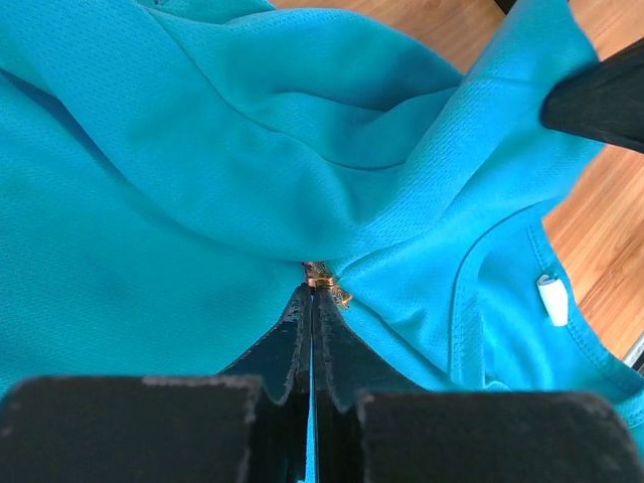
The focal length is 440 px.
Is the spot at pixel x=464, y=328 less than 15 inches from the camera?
yes
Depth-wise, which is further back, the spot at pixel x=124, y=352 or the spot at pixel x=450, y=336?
Of the pair the spot at pixel x=124, y=352 and the spot at pixel x=450, y=336, the one farther out is the spot at pixel x=450, y=336.
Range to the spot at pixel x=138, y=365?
The camera's distance to the spot at pixel x=138, y=365 comes out to 6 inches.
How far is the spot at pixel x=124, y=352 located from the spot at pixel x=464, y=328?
The real-world distance between the spot at pixel x=124, y=352 and the spot at pixel x=464, y=328 is approximately 5 inches.
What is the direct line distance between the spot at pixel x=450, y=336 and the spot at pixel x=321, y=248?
The Euclidean distance from the spot at pixel x=450, y=336 to the spot at pixel x=321, y=248 measures 3 inches.
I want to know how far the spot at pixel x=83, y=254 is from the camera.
From the lens, the spot at pixel x=83, y=254 is about 5 inches away.
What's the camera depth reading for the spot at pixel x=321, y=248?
The photo places the spot at pixel x=321, y=248 at a depth of 5 inches.
